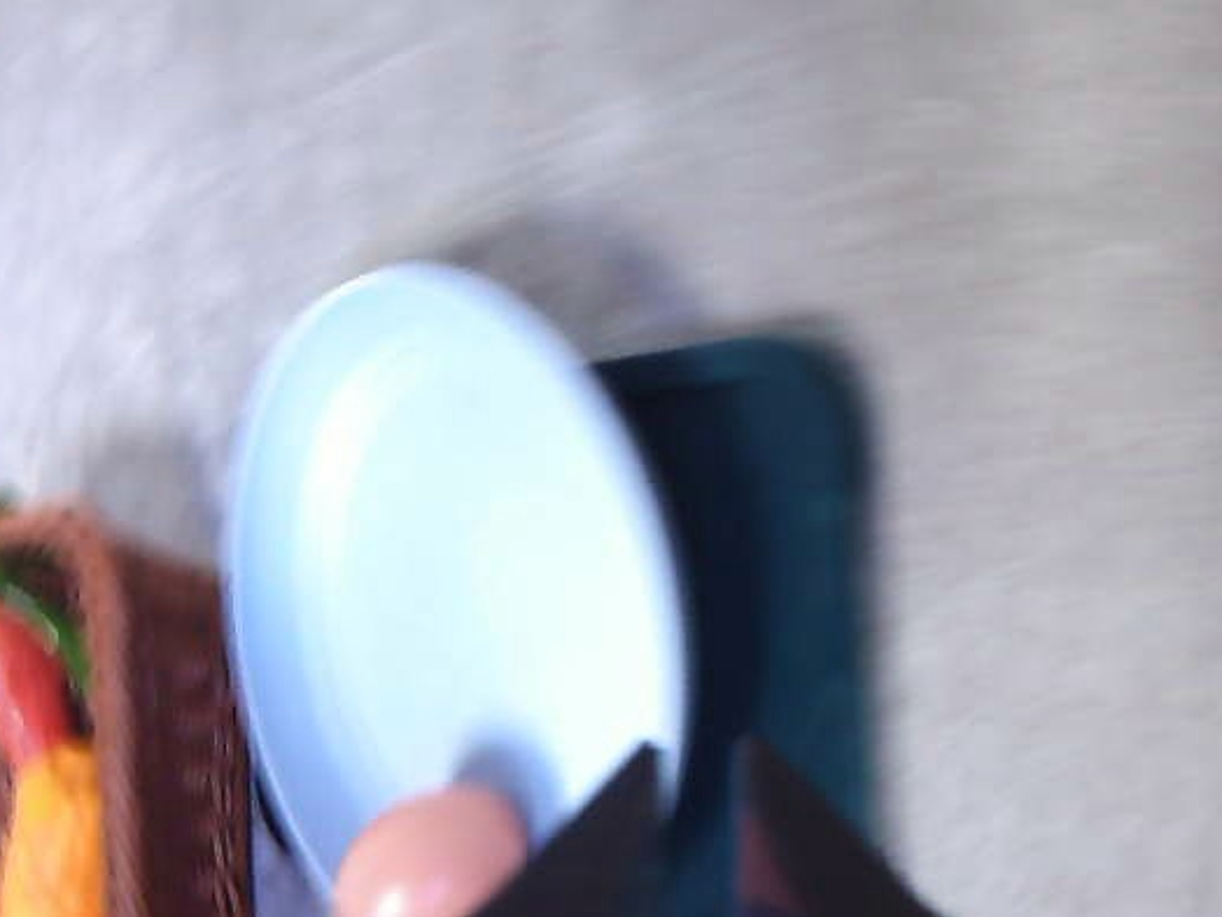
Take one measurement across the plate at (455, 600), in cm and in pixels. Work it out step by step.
Physical span ≈ 14.8 cm
Opposite edges: (372, 273), (494, 784)
Span in the image = √((494 − 372)² + (784 − 273)²) = 525 px
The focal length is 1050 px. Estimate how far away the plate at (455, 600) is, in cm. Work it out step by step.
Depth = focal length × physical span / span in the image = 1050 × 14.8 / 525 = 29.6 cm
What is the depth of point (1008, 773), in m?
0.210
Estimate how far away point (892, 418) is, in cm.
22.2
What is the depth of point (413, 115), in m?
0.324
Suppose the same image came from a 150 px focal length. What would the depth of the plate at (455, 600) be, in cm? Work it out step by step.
Depth = focal length × physical span / span in the image = 150 × 14.8 / 525 = 4.2 cm
